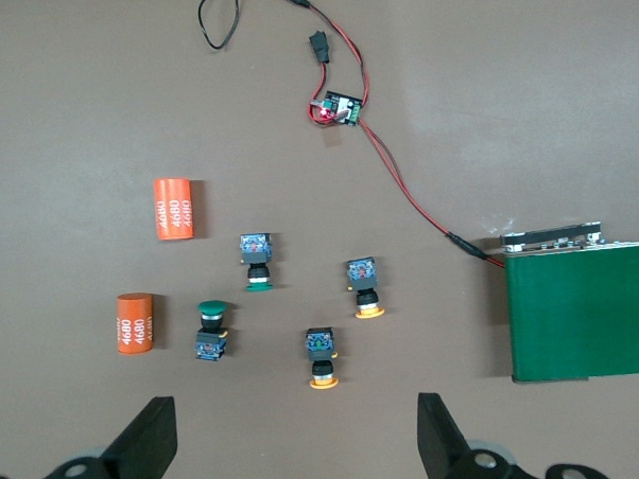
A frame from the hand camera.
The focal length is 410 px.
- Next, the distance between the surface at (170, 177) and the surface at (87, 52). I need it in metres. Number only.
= 0.210
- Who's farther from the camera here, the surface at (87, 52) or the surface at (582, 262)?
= surface at (87, 52)
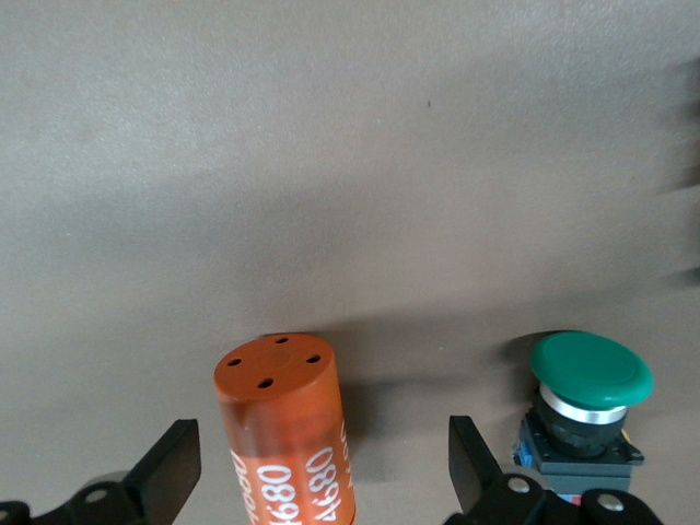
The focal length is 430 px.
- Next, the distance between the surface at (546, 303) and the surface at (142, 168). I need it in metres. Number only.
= 0.161
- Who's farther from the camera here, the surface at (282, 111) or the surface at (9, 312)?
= surface at (9, 312)
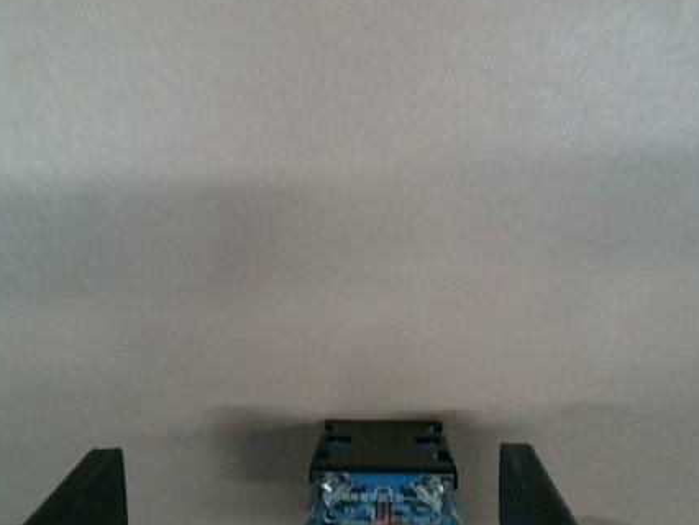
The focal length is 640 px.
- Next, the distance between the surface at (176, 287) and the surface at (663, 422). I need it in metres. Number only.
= 0.135
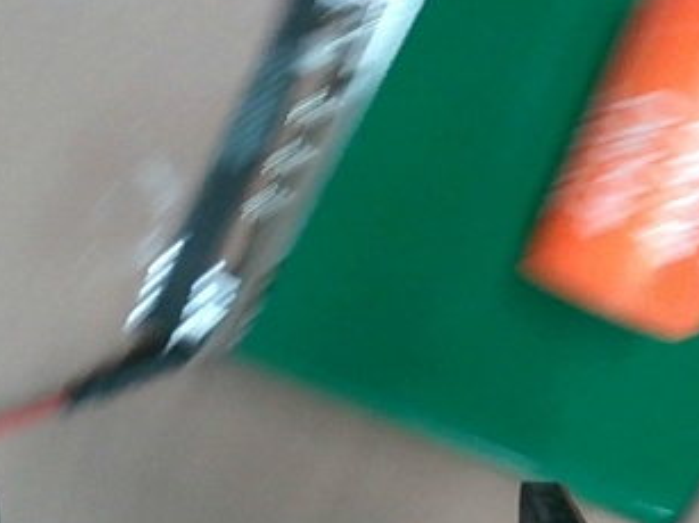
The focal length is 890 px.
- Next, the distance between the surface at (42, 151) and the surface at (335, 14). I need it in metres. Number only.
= 0.109
